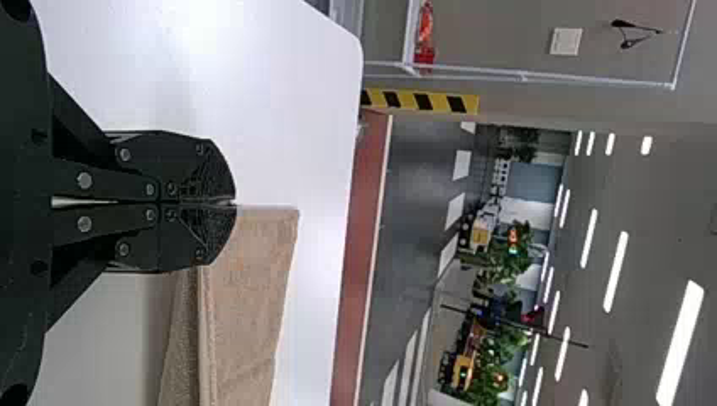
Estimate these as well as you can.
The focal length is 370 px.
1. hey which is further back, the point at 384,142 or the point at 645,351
point at 645,351
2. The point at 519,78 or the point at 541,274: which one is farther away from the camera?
point at 541,274
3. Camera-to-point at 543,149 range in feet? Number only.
45.0
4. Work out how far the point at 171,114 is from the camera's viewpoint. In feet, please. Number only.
1.0
